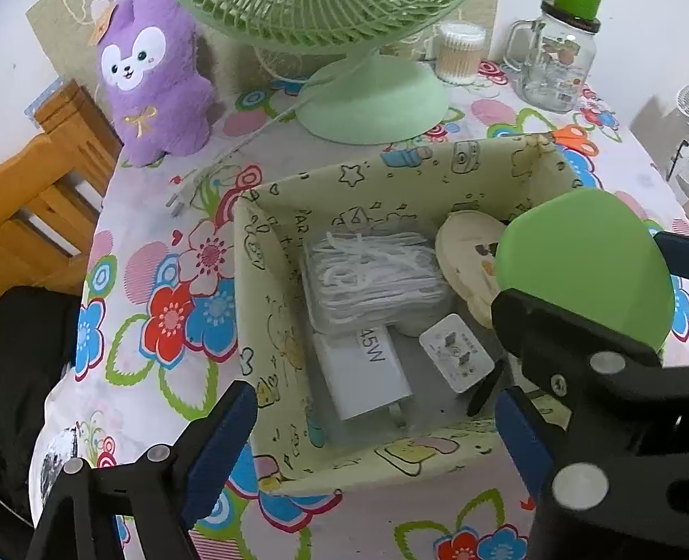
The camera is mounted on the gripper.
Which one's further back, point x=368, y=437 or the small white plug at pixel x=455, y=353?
Point x=368, y=437 is the farther one.

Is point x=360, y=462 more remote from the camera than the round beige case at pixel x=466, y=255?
No.

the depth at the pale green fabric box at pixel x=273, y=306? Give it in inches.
It's roughly 6.7 inches from the lens.

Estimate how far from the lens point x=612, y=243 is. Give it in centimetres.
Maybe 9.4 centimetres.

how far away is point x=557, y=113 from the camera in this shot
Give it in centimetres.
That's 32.1 centimetres.

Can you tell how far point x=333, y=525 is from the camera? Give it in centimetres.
Roughly 17.8 centimetres from the viewpoint.

